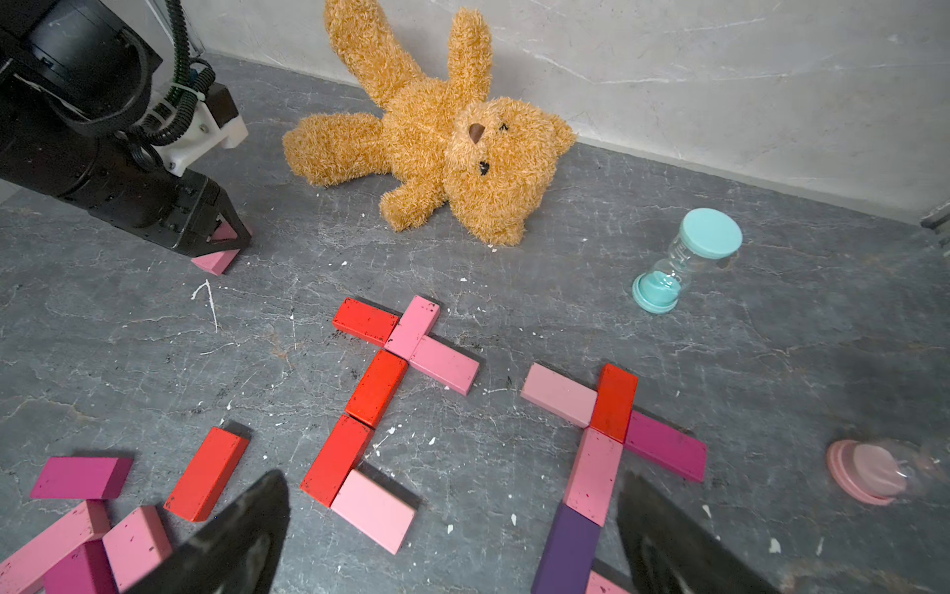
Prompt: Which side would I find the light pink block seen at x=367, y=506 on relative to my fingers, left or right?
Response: Left, judging by the image.

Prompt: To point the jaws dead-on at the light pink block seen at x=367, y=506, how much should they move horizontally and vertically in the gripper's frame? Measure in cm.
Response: Move the gripper 7.0 cm left and 16.0 cm down.

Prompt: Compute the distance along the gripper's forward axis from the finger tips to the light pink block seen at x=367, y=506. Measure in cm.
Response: I'd say 9.9 cm.

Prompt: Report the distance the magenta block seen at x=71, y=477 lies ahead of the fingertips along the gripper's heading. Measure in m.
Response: About 0.116 m along the axis.

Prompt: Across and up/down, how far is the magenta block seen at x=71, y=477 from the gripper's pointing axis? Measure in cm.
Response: The sideways and vertical offset from the gripper's axis to the magenta block seen at x=71, y=477 is 31.6 cm left and 15.5 cm down.

